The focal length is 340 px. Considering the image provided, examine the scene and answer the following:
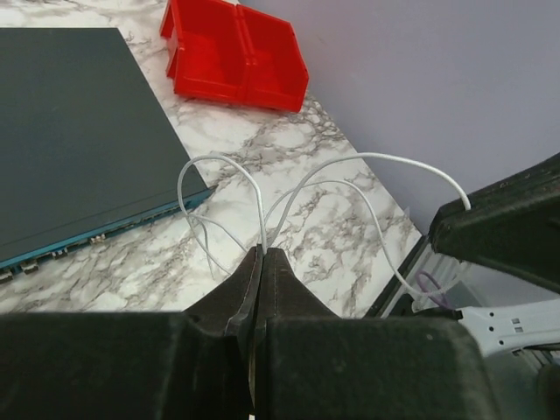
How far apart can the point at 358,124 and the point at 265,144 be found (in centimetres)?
25.4

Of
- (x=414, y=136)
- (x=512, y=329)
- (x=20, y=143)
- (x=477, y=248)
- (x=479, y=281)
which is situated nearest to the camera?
(x=477, y=248)

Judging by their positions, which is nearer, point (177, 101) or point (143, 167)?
point (143, 167)

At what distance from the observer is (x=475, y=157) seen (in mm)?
644

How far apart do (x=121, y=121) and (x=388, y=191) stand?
56.1 cm

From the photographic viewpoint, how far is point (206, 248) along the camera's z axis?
0.484 meters

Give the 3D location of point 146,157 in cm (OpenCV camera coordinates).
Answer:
(-17.8, -7.4, 44.9)

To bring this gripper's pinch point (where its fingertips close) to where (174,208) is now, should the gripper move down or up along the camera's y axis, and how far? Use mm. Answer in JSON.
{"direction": "up", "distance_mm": 26}

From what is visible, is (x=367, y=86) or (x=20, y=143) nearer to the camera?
(x=20, y=143)

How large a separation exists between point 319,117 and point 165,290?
480mm

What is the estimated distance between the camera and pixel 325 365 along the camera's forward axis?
0.032 metres

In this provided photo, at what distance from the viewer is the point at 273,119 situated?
0.659 meters

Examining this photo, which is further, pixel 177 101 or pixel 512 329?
pixel 177 101

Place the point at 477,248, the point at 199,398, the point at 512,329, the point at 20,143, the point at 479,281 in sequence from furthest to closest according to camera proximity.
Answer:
1. the point at 479,281
2. the point at 512,329
3. the point at 20,143
4. the point at 477,248
5. the point at 199,398

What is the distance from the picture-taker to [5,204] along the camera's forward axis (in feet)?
1.146

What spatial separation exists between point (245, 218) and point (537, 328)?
408 millimetres

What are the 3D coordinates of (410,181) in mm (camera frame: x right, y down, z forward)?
(278, -71, 740)

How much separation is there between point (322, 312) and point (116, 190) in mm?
395

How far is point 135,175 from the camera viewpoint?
1.415 ft

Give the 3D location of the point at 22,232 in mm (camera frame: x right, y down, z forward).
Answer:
(-266, 19, 347)

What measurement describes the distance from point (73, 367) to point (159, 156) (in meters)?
0.461

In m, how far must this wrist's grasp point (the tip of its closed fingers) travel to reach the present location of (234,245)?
0.369

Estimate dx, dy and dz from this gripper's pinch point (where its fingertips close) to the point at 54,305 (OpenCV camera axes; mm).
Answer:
(-243, 82, 222)

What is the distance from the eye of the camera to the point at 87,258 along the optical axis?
15.97 inches

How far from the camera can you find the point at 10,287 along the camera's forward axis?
0.359m

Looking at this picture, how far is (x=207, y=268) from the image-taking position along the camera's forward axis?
0.476 m

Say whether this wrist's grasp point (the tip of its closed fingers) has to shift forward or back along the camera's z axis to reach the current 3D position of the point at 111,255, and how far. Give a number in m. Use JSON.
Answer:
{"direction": "forward", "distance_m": 0.272}
